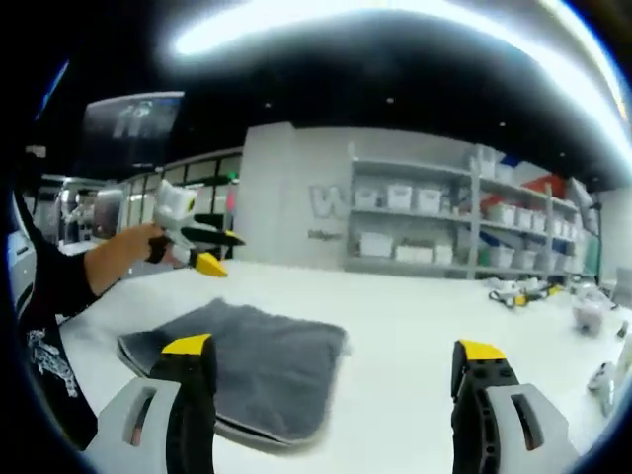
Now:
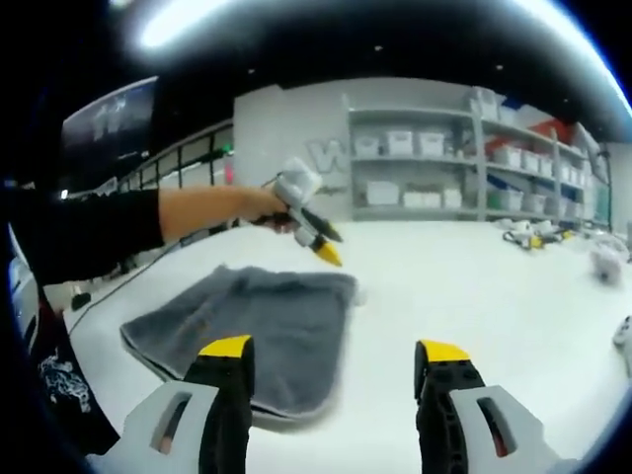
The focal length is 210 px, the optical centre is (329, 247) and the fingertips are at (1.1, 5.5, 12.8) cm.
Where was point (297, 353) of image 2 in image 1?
[289, 391]
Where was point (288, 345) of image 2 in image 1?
[281, 383]
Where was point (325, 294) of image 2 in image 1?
[316, 341]
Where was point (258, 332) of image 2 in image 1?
[252, 368]
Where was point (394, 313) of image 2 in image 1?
[378, 364]
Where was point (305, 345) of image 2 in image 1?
[297, 385]
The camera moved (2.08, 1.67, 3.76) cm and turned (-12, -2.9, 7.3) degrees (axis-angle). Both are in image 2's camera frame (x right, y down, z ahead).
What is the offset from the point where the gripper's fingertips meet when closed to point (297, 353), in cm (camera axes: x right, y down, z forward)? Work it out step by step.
In image 1: (289, 391)
Lens distortion: large, but it has little effect on this depth
With the camera's turn undone = (289, 391) rotated by (12, 2.9, -7.3) degrees = (318, 336)
Shift in x = 318 − 297 = 21 px
Pixels from centre = 318 − 329 = -11 px
Depth = (focal length × move right − pixels from centre × move ahead) / shift = (210 × 2.08 − (-11) × 3.76) / 21 = (436.8 − (-41.36)) / 21 = 478.16 / 21 = 22.8 cm
Right of the camera ≈ -3.8 cm
Down from the camera ≈ 12.8 cm
Offset = (right, down, depth) − fingertips = (-3.8, 12.8, 22.8) − (1.1, 5.5, 12.8) = (-4.9, 7.3, 10.0) cm
Between the fingers? no
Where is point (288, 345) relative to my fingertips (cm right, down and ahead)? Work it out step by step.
In image 1: (281, 383)
Lens distortion: large, but it has little effect on this depth
With the camera's turn undone = (281, 383) rotated by (12, 2.9, -7.3) degrees = (309, 330)
Shift in x = 309 − 288 = 21 px
Pixels from centre = 309 − 329 = -20 px
Depth = (focal length × move right − pixels from centre × move ahead) / shift = (210 × 2.08 − (-20) × 3.76) / 21 = (436.8 − (-75.2)) / 21 = 512 / 21 = 24.4 cm
Right of the camera ≈ -5.2 cm
Down from the camera ≈ 12.5 cm
Offset = (right, down, depth) − fingertips = (-5.2, 12.5, 24.4) − (1.1, 5.5, 12.8) = (-6.3, 7.0, 11.6) cm
Between the fingers? no
